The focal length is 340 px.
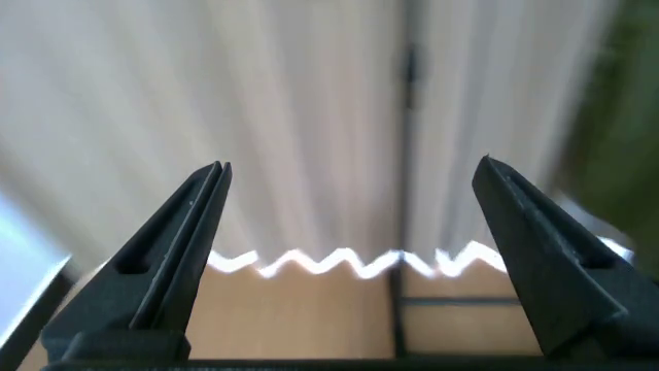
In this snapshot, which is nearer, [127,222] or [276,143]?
[276,143]

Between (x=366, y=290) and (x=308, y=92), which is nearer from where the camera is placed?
(x=308, y=92)

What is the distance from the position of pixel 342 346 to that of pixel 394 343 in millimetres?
159

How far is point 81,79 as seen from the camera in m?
0.747

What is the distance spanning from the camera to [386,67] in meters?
0.695

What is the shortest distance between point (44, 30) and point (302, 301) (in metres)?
0.980

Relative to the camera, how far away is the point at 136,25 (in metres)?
0.656

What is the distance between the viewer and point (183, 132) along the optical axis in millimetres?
837

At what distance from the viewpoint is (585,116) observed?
0.713 meters

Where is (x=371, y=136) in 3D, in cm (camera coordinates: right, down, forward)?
(11.4, -11.7, 80.7)

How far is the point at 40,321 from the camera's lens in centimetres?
115.7

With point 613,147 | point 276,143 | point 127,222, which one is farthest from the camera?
point 127,222

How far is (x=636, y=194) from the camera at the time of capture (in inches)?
24.62

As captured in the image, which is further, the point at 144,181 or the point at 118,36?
the point at 144,181

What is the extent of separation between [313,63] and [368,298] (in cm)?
76.9

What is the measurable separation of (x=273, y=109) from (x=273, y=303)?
696 mm

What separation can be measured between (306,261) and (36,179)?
867mm

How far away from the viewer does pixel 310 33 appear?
648 mm

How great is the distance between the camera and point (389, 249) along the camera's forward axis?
1139 millimetres

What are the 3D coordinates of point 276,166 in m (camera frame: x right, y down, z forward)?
(-0.130, -0.051, 0.917)

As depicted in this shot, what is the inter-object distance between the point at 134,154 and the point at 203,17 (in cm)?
43.7

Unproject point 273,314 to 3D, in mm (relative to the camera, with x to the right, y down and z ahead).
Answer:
(-169, 435, 1119)

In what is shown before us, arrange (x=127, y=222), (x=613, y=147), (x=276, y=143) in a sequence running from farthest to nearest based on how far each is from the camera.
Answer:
(x=127, y=222)
(x=276, y=143)
(x=613, y=147)
